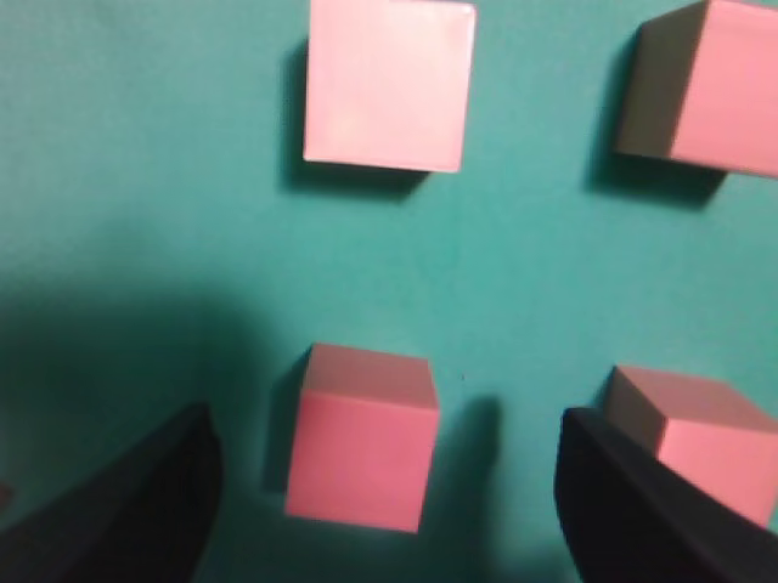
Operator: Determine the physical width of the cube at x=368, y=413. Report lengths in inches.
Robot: 1.2
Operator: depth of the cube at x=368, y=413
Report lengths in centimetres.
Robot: 12.9
